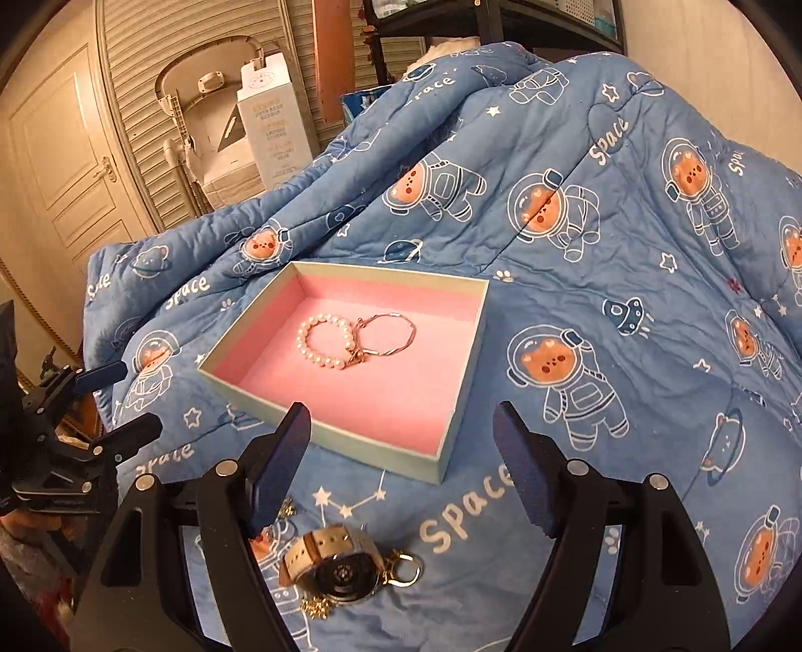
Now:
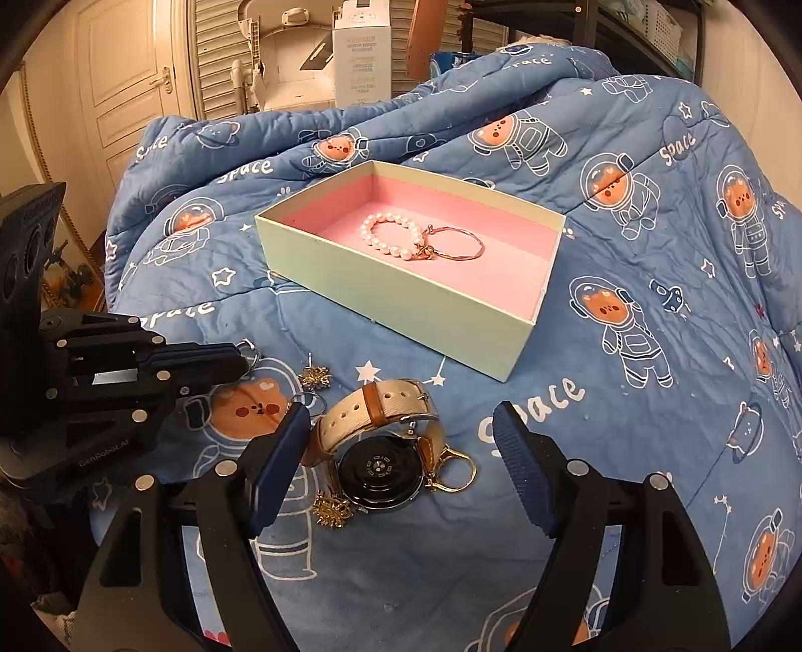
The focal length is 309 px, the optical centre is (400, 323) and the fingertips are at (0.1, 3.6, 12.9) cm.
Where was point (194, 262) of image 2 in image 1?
[166, 405]
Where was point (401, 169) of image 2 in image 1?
[320, 266]
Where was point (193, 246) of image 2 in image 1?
[161, 387]
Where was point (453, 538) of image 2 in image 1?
[409, 619]
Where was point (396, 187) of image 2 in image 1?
[321, 283]
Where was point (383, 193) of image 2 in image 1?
[311, 290]
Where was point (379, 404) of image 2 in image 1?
[316, 549]
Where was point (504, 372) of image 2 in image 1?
[438, 475]
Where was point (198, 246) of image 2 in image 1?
[165, 386]
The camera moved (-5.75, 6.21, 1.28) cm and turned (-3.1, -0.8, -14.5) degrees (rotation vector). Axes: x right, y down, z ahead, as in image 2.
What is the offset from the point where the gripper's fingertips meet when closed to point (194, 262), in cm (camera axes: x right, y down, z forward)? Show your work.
Match in image 1: (166, 405)
Lens distortion: too large to triangulate
Estimated depth ≈ 22.6 cm
Right of the camera ≈ -18.3 cm
Down from the camera ≈ -5.4 cm
From the fingertips = (right, down, depth) - fingertips = (-18.3, -5.4, 22.6) - (0.1, 3.6, 12.9) = (-18.4, -9.0, 9.7) cm
Would closing now pinch that exact spot? no
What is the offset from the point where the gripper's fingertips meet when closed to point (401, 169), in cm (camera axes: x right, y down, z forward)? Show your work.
Match in image 1: (320, 266)
Lens distortion: too large to triangulate
Estimated depth ≈ 27.5 cm
Right of the camera ≈ 0.1 cm
Down from the camera ≈ -15.1 cm
From the fingertips = (right, down, depth) - fingertips = (0.1, -15.1, 27.5) - (0.1, 3.6, 12.9) = (0.0, -18.7, 14.6) cm
Would closing now pinch that exact spot? no
